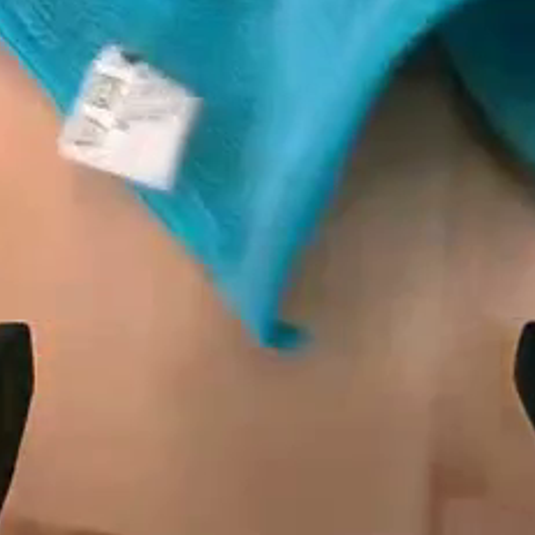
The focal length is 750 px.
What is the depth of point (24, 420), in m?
0.103
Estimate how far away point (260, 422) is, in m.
0.126
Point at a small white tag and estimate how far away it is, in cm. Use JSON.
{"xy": [128, 119], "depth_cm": 12.9}
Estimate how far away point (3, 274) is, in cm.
13.8
